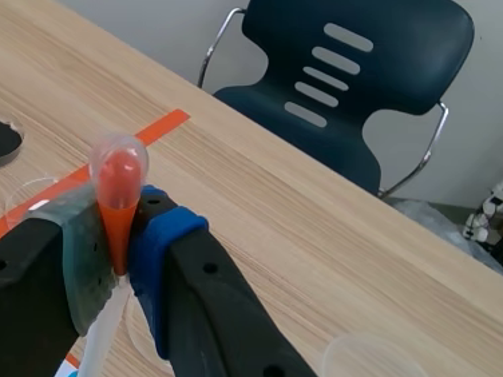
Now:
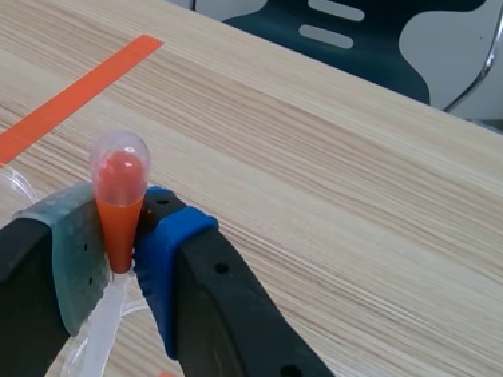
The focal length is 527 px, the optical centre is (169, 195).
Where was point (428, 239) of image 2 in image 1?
[339, 267]
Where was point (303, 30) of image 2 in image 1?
[287, 106]
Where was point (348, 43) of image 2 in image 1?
[323, 123]
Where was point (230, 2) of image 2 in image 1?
[233, 74]
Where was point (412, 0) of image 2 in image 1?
[375, 98]
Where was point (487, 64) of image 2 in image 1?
[425, 159]
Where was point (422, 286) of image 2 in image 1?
[329, 291]
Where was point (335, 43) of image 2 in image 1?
[312, 121]
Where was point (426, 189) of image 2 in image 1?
[344, 237]
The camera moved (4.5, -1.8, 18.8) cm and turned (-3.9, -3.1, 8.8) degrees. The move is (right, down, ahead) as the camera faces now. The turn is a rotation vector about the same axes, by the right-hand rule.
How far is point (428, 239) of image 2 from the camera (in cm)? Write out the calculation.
Match in image 1: (339, 267)
Lens distortion: small
Corrected for the turn = (339, 267) rotated by (3.9, 3.1, -8.8) degrees = (376, 203)
Disparity in x = 376 − 428 = -52 px
Pixels from centre = 376 − 169 = 207 px
Depth = (focal length × move right − pixels from centre × move ahead) ÷ disparity = (527 × 4.5 − 207 × 18.8) ÷ (-52) = (2371.5 − 3891.6) ÷ (-52) = -1520.1 ÷ (-52) = 29.2 cm
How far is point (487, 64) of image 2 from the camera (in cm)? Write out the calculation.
Match in image 1: (425, 159)
Lens distortion: too large to triangulate
Depth ≈ 80.0 cm
